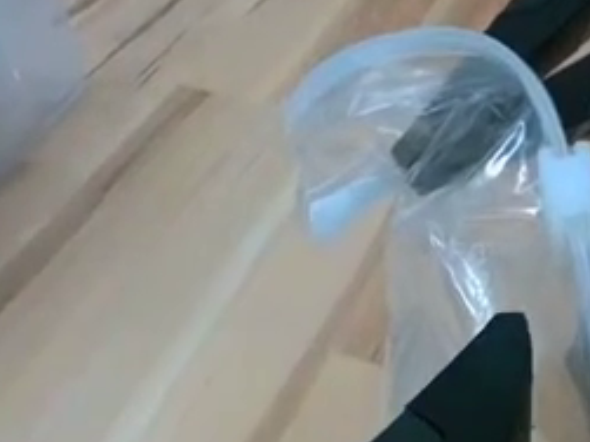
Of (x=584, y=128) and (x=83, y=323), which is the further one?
(x=83, y=323)

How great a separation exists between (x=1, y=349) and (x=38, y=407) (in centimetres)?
3.1

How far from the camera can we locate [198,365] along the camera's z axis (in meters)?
0.284

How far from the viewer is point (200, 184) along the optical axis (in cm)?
34.4

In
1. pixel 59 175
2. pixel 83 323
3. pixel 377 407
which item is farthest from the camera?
pixel 59 175

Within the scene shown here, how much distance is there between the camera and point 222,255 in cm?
31.6

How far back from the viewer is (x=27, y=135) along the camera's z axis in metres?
0.375

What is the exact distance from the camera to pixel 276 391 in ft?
0.896

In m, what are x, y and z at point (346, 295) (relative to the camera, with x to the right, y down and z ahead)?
(0.021, 0.028, 0.295)

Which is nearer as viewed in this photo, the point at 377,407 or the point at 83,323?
the point at 377,407

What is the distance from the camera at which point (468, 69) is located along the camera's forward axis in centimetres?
14.7

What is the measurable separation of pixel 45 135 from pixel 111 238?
0.075 metres

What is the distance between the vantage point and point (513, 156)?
0.457 ft

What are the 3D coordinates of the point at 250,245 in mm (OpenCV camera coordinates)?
(-16, 10, 317)

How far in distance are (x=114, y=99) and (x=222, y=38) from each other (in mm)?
64

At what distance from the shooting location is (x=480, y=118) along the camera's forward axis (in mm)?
146

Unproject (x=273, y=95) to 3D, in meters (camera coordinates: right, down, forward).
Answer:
(-0.008, -0.060, 0.376)

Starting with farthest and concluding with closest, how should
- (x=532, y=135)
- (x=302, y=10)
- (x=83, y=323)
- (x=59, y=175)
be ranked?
(x=302, y=10) > (x=59, y=175) > (x=83, y=323) > (x=532, y=135)

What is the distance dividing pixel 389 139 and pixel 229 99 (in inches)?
9.04

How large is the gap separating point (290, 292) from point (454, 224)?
15.9 centimetres

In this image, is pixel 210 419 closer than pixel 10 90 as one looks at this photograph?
Yes

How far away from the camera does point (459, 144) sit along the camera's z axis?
14.8 centimetres

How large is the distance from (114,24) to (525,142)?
332 mm
